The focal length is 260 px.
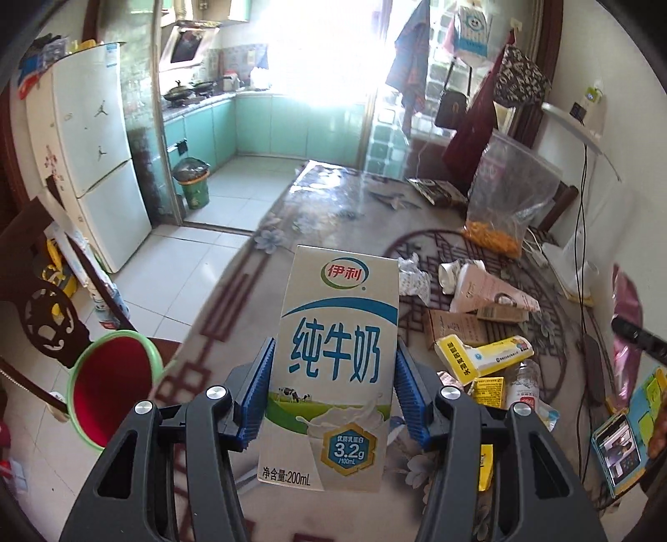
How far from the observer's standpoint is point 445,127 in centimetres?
88.9

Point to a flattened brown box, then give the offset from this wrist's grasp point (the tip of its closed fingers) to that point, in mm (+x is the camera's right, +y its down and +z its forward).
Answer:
[455, 327], offset (175, 33, 206)

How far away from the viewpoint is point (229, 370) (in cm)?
28.2

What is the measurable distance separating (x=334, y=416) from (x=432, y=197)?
2.039 ft

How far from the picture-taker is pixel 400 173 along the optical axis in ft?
3.891

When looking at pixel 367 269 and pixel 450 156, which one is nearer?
pixel 367 269

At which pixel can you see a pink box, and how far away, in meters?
(488, 288), 0.347 meters

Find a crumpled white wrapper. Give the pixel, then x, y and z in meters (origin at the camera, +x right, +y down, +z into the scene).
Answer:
(413, 279), at (0.116, -0.001, 0.362)

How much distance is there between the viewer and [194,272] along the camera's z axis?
4.426 ft

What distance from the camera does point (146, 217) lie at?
1.439 metres

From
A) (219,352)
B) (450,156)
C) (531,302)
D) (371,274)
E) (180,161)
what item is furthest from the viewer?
(180,161)

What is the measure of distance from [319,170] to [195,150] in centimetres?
183.7

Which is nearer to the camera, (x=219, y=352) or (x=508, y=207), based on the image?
(x=219, y=352)

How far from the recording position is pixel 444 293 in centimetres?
40.7

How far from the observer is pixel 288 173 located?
229.2 centimetres

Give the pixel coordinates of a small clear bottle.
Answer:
[527,384]

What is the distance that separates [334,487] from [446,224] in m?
0.602

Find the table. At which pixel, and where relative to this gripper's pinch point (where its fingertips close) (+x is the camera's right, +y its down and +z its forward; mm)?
(234, 300), offset (-146, -6, 223)

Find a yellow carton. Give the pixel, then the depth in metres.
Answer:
(480, 355), 0.276 metres

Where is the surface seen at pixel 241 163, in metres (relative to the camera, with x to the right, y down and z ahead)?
(-0.989, -1.260, 2.411)

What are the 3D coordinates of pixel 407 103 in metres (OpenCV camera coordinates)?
(0.304, -0.735, 0.845)

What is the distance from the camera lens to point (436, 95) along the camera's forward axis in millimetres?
830
